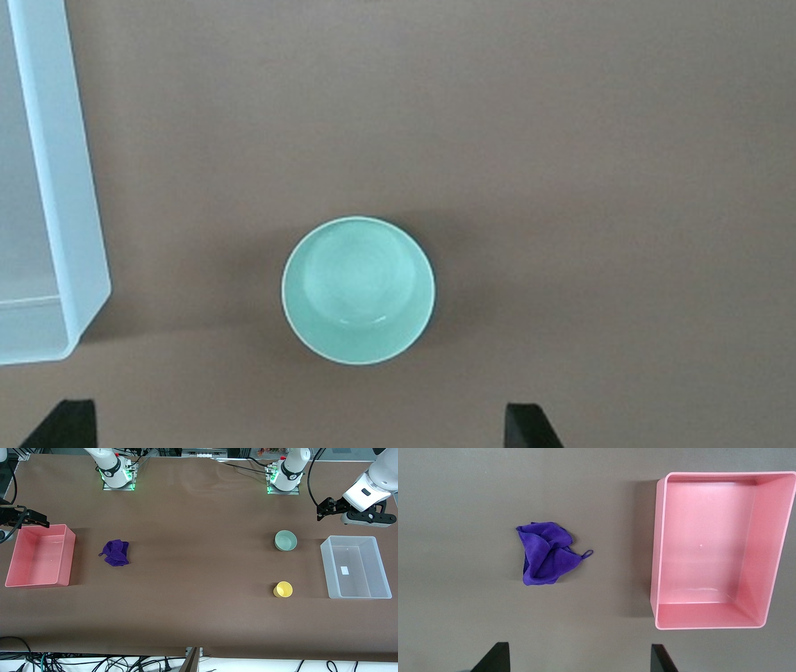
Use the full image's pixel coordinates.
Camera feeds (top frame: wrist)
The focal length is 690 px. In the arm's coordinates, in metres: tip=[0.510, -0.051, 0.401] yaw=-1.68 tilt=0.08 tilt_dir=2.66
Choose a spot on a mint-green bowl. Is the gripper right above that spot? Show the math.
Mint-green bowl: at (357, 288)
Spot straight below the gripper: (349, 148)
Gap right in the picture ≈ 0.006 m
Gap up in the picture ≈ -0.119 m
Picture right, in the arm's axes = (cos(yaw), sin(yaw)) = (cos(-1.68), sin(-1.68)) = (-0.109, -0.994)
Picture up, in the arm's axes = (-sin(yaw), cos(yaw)) = (0.994, -0.109)
Move = gap right × picture right + gap up × picture up = 0.006 × (-0.109, -0.994) + (-0.119) × (0.994, -0.109) = (-0.119, 0.007) m
Goal = tip + move = (0.510, -0.051) + (-0.119, 0.007) = (0.391, -0.044) m
Distance to move = √((-0.119)² + 0.007²) = 0.119 m
Lined up (within 0.02 m)? 0.119 ≥ 0.02, so no
